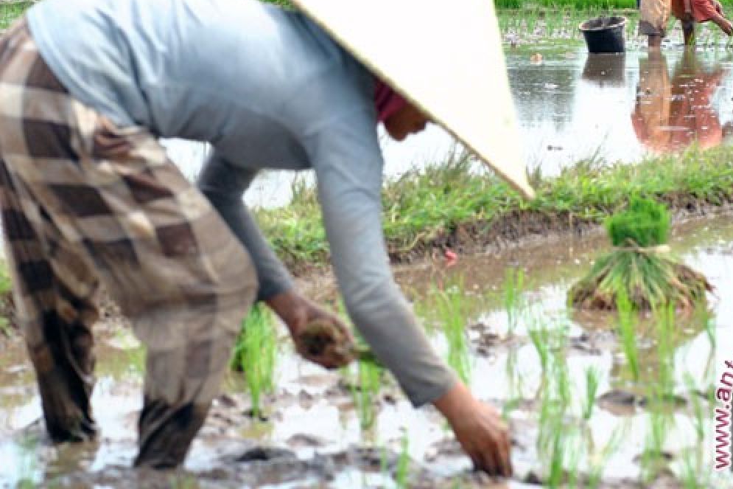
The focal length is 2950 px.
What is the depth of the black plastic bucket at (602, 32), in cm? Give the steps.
Endpoints: (579, 29), (624, 29)
Physical span: about 35.7 cm
Apparent span = 624 - 579 = 45 px
Distance from the camera = focal length * physical span / apparent span = 2950 * 35.7 / 45 = 2340.3 cm
